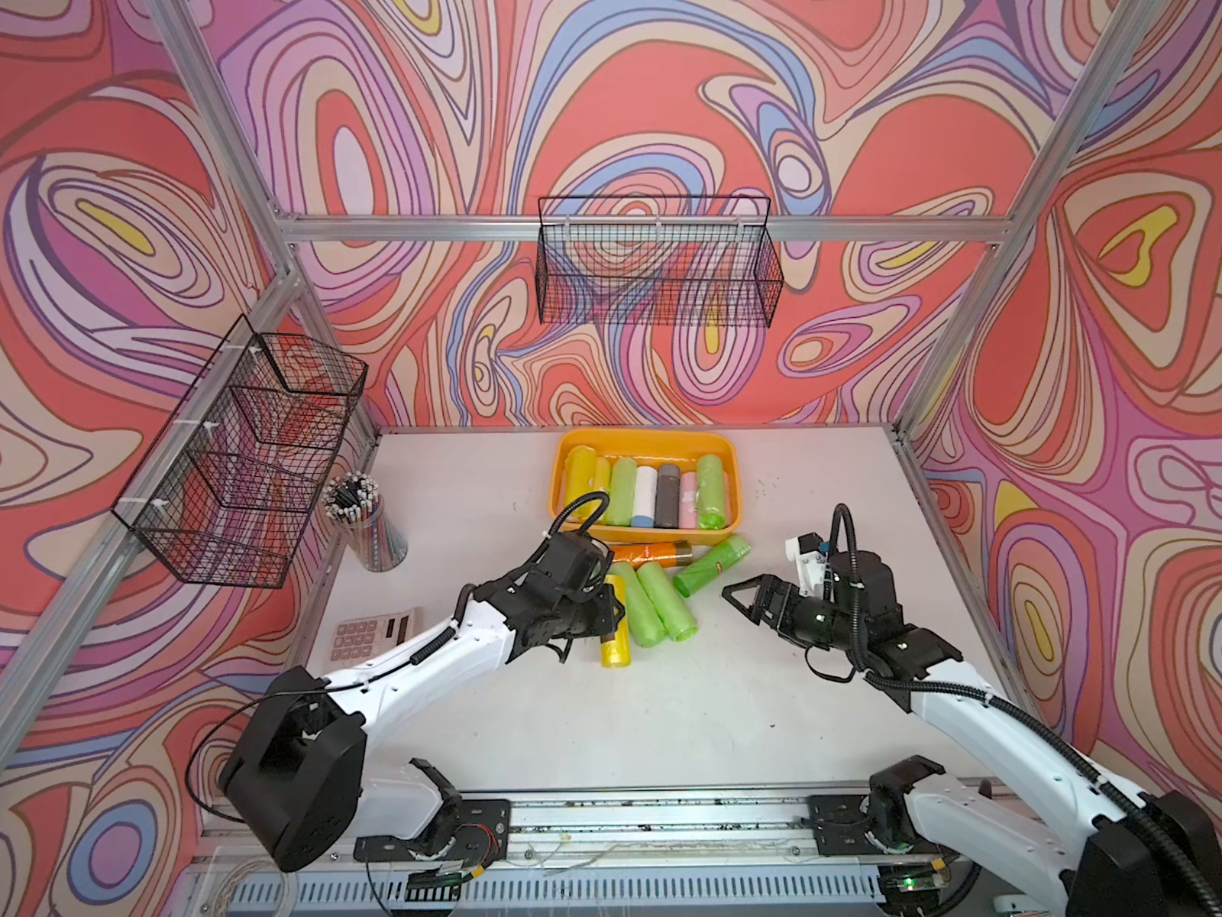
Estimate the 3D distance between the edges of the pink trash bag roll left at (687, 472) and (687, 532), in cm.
12.5
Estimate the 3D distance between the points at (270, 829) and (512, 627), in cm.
24.4
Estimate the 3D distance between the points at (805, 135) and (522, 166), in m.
0.429
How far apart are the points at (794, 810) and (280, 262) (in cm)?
115.6
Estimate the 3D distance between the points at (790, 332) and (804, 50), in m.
0.450
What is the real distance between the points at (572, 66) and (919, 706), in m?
0.903
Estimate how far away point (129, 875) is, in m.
0.633
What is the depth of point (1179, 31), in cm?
66.4
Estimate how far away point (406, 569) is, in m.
1.006
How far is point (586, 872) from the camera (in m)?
0.720
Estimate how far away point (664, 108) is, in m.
0.810
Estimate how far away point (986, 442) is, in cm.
99.8
